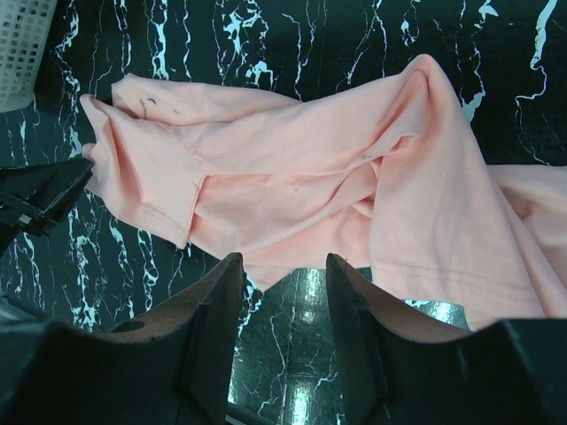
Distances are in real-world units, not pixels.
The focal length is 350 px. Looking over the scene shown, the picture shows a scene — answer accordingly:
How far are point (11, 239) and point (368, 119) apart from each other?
384 mm

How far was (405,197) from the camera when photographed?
249 millimetres

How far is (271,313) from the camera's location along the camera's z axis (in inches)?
14.82

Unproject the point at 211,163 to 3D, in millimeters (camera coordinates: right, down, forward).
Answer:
(-75, -53, 346)

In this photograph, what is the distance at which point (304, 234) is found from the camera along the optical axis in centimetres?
31.7

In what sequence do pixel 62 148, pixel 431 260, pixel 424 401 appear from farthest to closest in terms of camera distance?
1. pixel 62 148
2. pixel 431 260
3. pixel 424 401

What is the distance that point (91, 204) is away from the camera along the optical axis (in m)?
0.481

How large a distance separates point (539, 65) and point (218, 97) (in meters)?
0.267

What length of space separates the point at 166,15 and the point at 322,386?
0.432 meters

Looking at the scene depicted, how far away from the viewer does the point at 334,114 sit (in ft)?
0.839

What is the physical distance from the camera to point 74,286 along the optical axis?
533 millimetres

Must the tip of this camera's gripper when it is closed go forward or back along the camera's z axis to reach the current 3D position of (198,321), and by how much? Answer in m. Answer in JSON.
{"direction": "back", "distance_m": 0.069}

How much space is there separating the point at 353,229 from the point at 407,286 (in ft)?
0.219

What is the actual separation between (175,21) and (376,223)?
0.305m

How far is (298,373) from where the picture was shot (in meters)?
0.374

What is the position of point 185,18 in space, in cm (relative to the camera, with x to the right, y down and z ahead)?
(-10.7, -20.9, 36.3)

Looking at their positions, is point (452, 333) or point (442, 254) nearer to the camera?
point (452, 333)

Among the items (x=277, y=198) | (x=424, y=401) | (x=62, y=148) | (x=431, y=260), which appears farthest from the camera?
(x=62, y=148)

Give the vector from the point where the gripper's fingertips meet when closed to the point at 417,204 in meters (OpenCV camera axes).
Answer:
(0.095, -0.027, 0.097)

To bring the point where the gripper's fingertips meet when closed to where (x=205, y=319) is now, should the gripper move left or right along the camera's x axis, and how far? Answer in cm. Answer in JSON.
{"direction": "left", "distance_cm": 1.8}

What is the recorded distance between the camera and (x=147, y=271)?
1.488 feet

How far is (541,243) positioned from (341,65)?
0.210 meters

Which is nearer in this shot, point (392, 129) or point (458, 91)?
point (392, 129)

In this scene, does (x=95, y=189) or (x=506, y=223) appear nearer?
(x=506, y=223)

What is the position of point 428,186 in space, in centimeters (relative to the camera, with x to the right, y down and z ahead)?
(9.9, -2.1, 24.1)

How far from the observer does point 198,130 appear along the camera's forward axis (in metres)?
0.359

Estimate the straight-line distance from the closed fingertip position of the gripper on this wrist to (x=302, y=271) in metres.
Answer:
0.206
